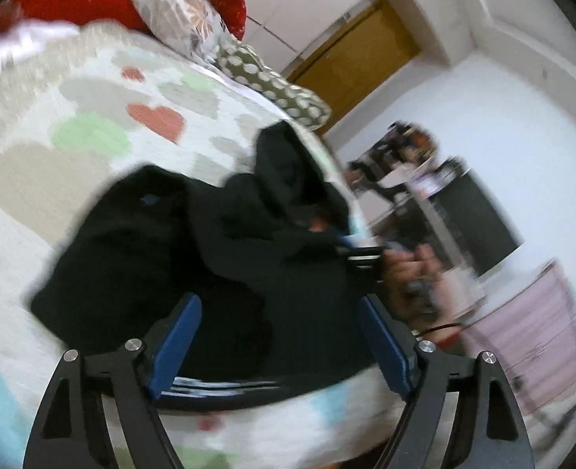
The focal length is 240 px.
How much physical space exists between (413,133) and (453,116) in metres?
0.636

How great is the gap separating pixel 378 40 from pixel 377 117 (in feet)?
3.515

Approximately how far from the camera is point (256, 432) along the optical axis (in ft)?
0.436

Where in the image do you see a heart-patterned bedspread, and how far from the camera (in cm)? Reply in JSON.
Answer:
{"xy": [154, 118], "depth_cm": 25.5}

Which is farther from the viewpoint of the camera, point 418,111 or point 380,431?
point 418,111

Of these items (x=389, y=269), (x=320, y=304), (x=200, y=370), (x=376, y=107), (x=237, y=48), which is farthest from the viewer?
(x=376, y=107)

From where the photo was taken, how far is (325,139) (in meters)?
3.254

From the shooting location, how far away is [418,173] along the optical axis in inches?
73.59

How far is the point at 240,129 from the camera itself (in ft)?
1.332

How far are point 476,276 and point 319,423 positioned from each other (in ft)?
5.953

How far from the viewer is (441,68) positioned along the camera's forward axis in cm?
197.8

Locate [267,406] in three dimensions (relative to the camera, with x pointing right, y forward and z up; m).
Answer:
(-0.015, 0.154, -0.134)

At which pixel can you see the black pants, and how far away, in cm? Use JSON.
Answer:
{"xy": [189, 255], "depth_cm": 17.6}

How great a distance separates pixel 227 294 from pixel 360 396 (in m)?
0.202

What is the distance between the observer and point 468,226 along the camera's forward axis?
4.941 feet

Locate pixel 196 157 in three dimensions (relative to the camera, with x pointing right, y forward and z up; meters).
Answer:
(-0.113, 0.273, 0.096)

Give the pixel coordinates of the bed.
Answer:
[68, 145]

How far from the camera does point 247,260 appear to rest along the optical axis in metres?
0.216

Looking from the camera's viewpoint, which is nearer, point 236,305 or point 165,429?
point 165,429

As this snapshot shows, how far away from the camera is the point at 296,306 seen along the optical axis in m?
0.238
